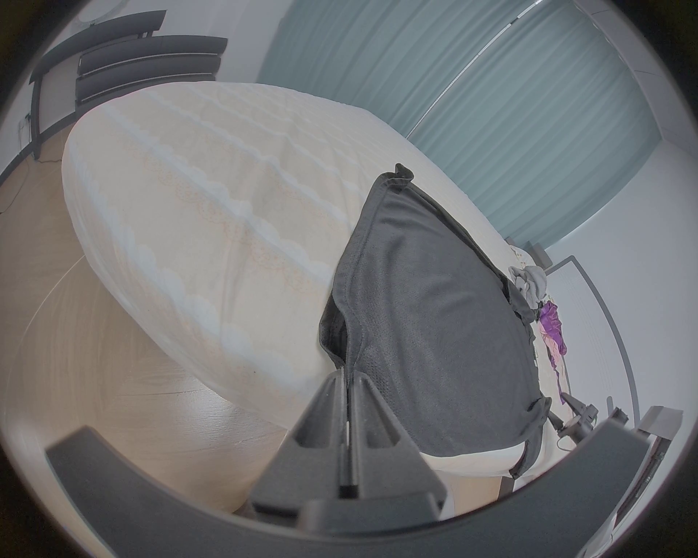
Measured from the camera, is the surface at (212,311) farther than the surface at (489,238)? No
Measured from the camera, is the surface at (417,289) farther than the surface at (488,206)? No
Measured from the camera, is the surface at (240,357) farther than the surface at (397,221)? No
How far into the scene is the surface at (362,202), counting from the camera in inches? 9.3
